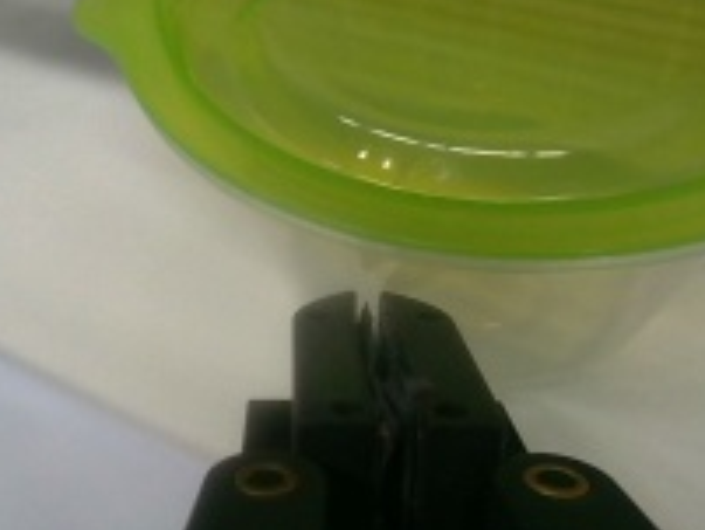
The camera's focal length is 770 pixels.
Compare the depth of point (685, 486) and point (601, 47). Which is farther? point (601, 47)
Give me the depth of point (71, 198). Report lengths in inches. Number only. 6.9
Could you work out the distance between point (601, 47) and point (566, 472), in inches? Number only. 5.2
